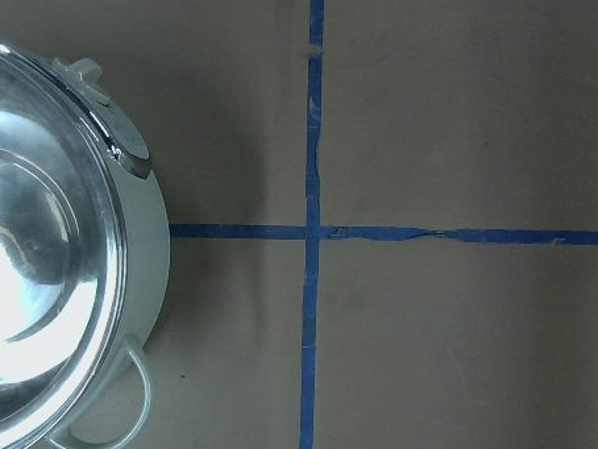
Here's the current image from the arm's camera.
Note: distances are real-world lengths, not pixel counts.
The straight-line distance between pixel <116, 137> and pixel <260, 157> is 137 mm.
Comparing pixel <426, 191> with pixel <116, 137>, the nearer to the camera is pixel <116, 137>.
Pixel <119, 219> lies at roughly 314 mm from the camera.
